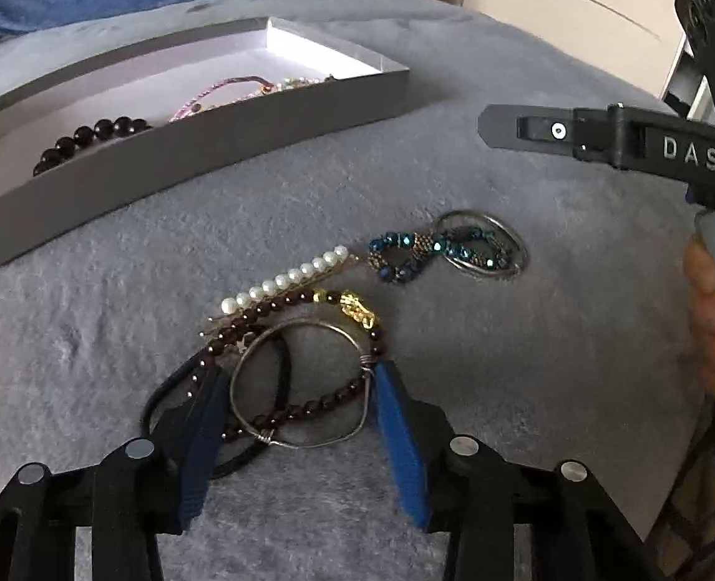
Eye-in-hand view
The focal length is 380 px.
From the viewpoint of this shot, is the spot at pixel column 230, row 436 under 0.07 m away?
No.
What is the depth value of the grey shallow box seen at column 155, row 167? Roughly is fine.
0.16 m.
dist the spot at pixel column 230, row 436 to the grey shallow box seen at column 155, row 167? Roughly is fine.
0.13 m.
Do you think the spot at pixel column 500, row 261 or the spot at pixel column 453, row 382 is closer to the camera?
The spot at pixel column 453, row 382.
I'd like the distance from the camera to the spot at pixel column 334, row 42. Roughly is fine.
0.27 m.
